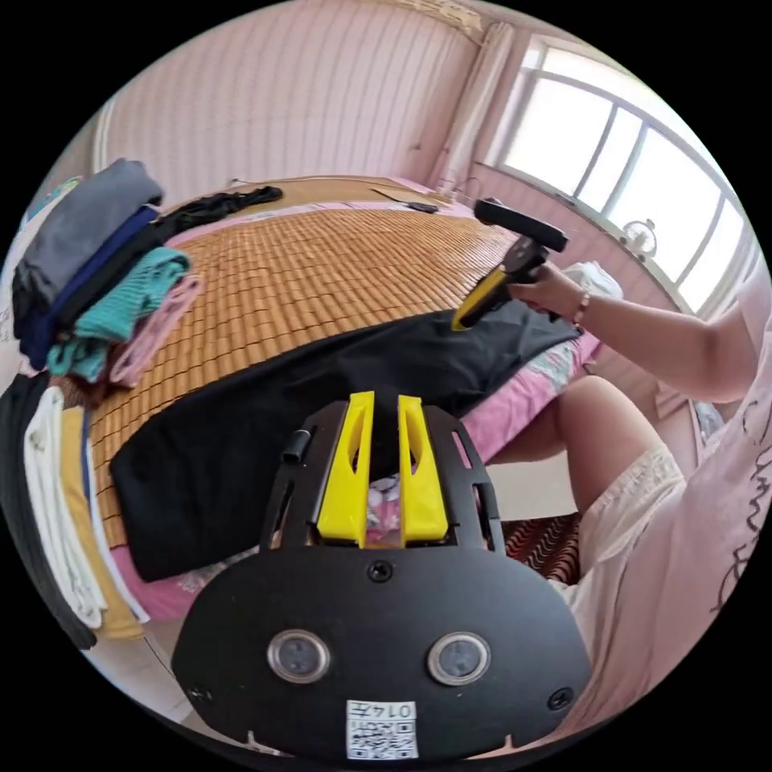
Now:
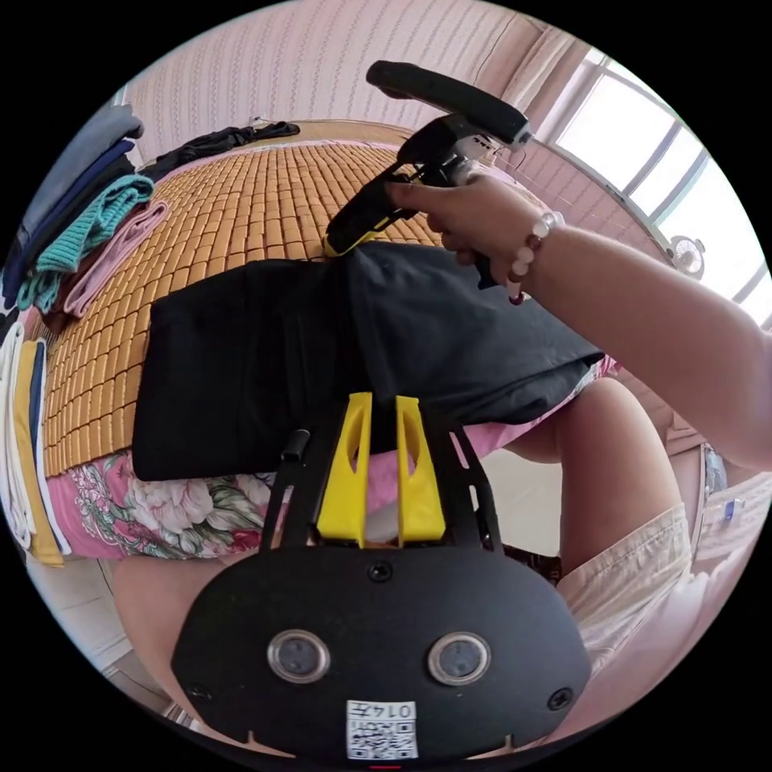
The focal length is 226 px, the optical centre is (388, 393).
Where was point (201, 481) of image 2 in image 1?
hidden
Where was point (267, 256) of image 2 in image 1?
[324, 331]
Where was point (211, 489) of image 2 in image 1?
hidden
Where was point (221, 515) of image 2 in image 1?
hidden
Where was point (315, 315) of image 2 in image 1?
[383, 375]
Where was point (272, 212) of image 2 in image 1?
[305, 290]
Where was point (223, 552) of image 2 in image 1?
hidden
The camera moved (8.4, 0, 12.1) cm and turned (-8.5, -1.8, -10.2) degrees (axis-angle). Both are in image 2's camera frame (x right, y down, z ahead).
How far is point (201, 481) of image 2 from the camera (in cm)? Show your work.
Same point in image 1: hidden, so can't triangulate
Estimated depth ≈ 15.1 cm
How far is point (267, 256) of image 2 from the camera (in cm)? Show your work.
Same point in image 1: (324, 331)
Lens distortion: too large to triangulate
Estimated depth ≈ 24.1 cm
